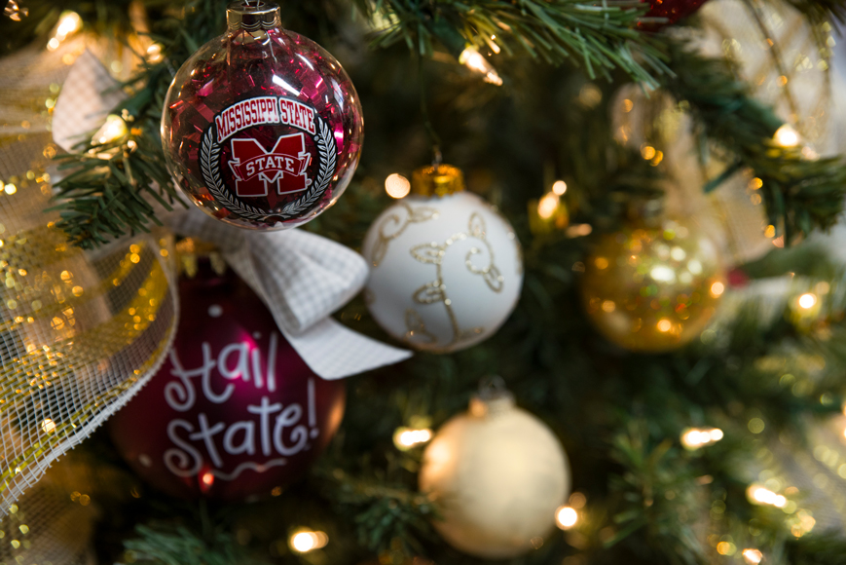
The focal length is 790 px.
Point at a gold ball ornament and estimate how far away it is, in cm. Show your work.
Position in the image: (495, 478)
Opposite edges: (493, 398), (498, 558)
Apparent span = √((498 − 493)² + (558 − 398)²) = 160 px
True span ≈ 7.7 cm
Depth = focal length × true span / apparent span = 790 × 7.7 / 160 = 38.0 cm
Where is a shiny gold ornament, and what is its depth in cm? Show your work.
Position in the image: (652, 284)
Opposite edges: (587, 312), (718, 256)
Apparent span = √((718 − 587)² + (312 − 256)²) = 142 px
True span ≈ 7.4 cm
Depth = focal length × true span / apparent span = 790 × 7.4 / 142 = 41.2 cm
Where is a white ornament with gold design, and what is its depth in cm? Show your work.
Position in the image: (442, 266)
Opposite edges: (436, 167), (446, 352)
Apparent span = √((446 − 436)² + (352 − 167)²) = 185 px
True span ≈ 7.8 cm
Depth = focal length × true span / apparent span = 790 × 7.8 / 185 = 33.3 cm
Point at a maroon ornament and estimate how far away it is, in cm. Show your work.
Position in the image: (228, 401)
Opposite edges: (199, 495), (257, 296)
Apparent span = √((257 − 199)² + (495 − 296)²) = 207 px
True span ≈ 8.7 cm
Depth = focal length × true span / apparent span = 790 × 8.7 / 207 = 33.2 cm
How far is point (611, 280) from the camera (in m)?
0.408
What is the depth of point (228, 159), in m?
0.245
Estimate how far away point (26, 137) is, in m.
0.321
